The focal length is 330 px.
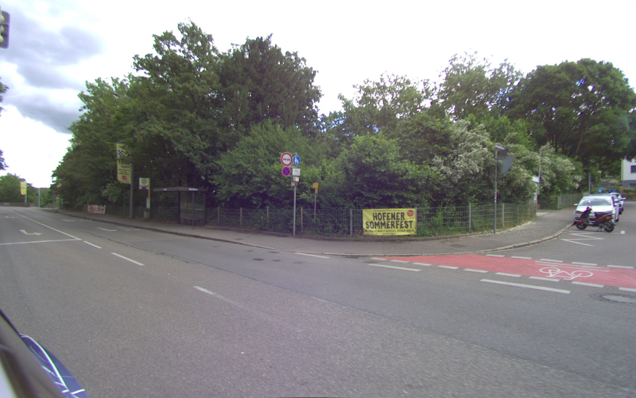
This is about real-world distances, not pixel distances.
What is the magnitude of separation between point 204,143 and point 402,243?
13719 millimetres

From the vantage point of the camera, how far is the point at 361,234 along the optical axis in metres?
13.0

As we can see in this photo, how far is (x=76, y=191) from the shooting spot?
51.2 metres

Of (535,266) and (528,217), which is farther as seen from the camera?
(528,217)

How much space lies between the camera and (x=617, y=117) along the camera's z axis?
30.6 meters

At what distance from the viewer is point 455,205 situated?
14.0 m

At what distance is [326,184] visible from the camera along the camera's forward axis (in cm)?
1434

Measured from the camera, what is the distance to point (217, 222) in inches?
800

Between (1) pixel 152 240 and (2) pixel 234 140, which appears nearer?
(1) pixel 152 240

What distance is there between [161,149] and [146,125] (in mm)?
9782

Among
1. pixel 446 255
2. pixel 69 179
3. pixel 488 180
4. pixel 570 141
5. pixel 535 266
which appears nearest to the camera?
pixel 535 266

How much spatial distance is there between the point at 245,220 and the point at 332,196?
632cm

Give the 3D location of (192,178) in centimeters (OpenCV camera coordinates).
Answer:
(-815, -128, 2244)

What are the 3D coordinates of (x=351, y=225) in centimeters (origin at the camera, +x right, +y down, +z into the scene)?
(152, 106, 1309)

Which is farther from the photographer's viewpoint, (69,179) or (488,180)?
(69,179)

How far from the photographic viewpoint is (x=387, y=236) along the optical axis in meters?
12.6

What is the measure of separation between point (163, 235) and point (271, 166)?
22.2 feet

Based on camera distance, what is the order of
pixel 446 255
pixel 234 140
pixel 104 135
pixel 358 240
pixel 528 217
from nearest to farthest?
pixel 446 255, pixel 358 240, pixel 528 217, pixel 234 140, pixel 104 135

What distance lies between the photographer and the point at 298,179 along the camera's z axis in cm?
1472

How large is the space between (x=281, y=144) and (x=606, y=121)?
3161 centimetres

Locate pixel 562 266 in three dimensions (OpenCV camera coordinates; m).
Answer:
(6.02, 1.60, 7.97)

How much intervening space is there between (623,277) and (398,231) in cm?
664

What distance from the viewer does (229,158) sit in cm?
1891
